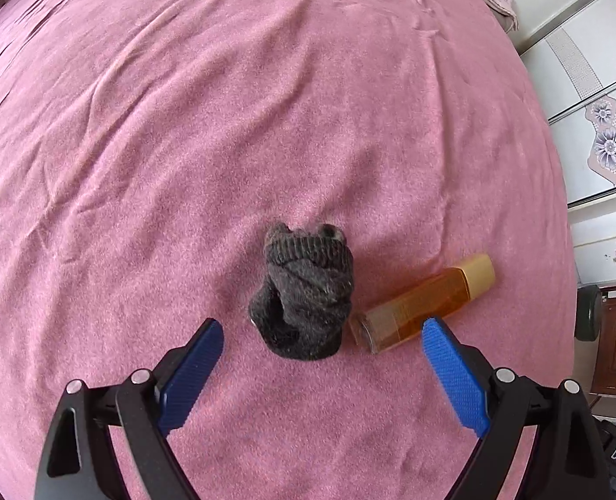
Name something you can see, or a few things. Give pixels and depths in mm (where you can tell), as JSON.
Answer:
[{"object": "amber bottle", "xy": [427, 300], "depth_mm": 164}, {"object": "white wardrobe", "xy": [598, 100]}, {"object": "pink bedspread", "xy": [233, 129], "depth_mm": 179}, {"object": "balled dark grey sock", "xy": [306, 297], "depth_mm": 127}]

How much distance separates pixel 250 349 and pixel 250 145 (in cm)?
13.9

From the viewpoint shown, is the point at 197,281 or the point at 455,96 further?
the point at 455,96

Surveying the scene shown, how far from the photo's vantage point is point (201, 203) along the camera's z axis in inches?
6.56

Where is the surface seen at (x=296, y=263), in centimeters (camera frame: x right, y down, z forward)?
(-0.6, 0.7, 13.5)

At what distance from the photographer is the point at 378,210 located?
194 millimetres

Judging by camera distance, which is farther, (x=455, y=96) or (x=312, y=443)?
(x=455, y=96)

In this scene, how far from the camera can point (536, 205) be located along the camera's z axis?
0.256 metres

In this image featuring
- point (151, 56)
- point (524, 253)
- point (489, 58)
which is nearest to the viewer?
point (151, 56)

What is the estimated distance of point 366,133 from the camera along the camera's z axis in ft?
0.666

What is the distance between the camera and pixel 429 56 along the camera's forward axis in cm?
24.5

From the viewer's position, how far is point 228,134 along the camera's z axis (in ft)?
0.582

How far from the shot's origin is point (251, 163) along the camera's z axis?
0.585 ft

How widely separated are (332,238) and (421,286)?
7.8 cm

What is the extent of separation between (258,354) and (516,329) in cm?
25.8

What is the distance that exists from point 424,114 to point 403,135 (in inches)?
1.77

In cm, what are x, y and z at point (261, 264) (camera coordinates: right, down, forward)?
(-3.0, 0.9, 16.9)

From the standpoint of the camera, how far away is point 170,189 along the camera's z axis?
6.42 inches
